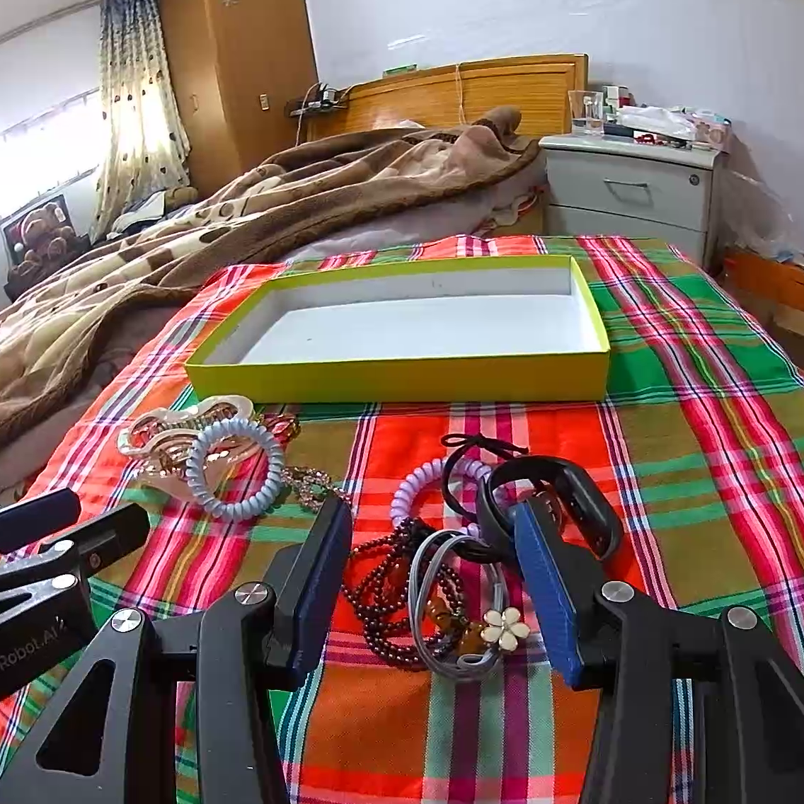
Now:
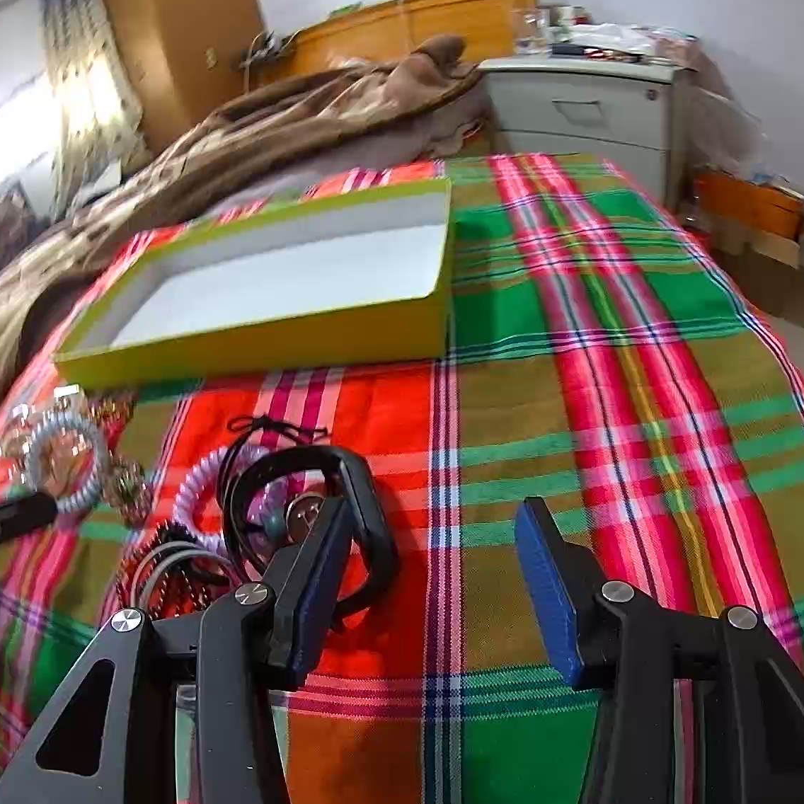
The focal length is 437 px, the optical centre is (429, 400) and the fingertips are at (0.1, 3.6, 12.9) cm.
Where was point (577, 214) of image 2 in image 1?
[667, 295]
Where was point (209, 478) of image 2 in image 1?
[423, 485]
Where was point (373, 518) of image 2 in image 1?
[602, 510]
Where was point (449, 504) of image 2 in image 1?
[635, 501]
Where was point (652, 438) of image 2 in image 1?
[753, 458]
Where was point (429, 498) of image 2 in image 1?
[621, 498]
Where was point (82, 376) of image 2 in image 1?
[215, 388]
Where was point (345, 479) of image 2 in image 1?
[575, 483]
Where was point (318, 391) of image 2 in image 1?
[506, 419]
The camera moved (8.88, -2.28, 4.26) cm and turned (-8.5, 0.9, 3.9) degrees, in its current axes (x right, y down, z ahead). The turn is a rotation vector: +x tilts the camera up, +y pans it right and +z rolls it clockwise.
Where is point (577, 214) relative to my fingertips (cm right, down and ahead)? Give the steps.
Match in image 1: (667, 295)
Lens distortion: too large to triangulate
Depth by eye ≈ 27.3 cm
Right of the camera ≈ 10.3 cm
Down from the camera ≈ -13.0 cm
From the fingertips = (right, down, depth) − fingertips = (10.3, -13.0, 27.3) − (0.1, 3.6, 12.9) = (10.2, -16.6, 14.4) cm
Between the fingers? no
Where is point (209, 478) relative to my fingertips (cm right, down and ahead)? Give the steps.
Match in image 1: (423, 485)
Lens distortion: too large to triangulate
Depth by eye ≈ 16.7 cm
Right of the camera ≈ -9.4 cm
Down from the camera ≈ 3.3 cm
From the fingertips = (right, down, depth) − fingertips = (-9.4, 3.3, 16.7) − (0.1, 3.6, 12.9) = (-9.5, -0.3, 3.8) cm
Between the fingers? no
